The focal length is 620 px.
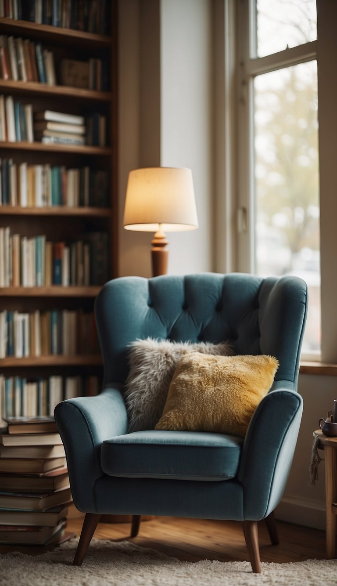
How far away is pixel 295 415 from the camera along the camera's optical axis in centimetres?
204

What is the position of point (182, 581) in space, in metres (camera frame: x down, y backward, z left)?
(0.96, -2.07, -0.05)

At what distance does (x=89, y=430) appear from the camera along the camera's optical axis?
2152 mm

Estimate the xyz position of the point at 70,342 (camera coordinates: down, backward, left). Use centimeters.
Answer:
(26, -327, 52)

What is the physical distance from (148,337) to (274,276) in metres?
0.60

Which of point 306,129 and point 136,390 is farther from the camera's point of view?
point 306,129

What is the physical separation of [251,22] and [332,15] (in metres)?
0.61

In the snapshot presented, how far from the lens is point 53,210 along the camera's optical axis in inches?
126

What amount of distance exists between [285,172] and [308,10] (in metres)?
0.80

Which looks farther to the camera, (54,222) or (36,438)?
(54,222)

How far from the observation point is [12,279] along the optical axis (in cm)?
315

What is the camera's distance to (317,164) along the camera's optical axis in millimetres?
3057

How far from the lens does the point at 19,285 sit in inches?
125

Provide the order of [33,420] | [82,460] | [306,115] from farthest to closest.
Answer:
[306,115]
[33,420]
[82,460]

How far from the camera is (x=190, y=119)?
3.32 m

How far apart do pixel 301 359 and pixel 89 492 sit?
53.7 inches

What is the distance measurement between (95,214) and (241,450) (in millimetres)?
1661

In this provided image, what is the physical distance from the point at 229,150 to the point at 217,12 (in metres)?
0.76

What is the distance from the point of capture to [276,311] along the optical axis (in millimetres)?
2396

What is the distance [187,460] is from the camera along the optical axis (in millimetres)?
2045

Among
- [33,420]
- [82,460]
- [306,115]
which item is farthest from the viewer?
[306,115]

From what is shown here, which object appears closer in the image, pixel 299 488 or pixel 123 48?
pixel 299 488

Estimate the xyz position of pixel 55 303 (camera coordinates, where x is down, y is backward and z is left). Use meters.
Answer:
(0.06, -3.47, 0.63)
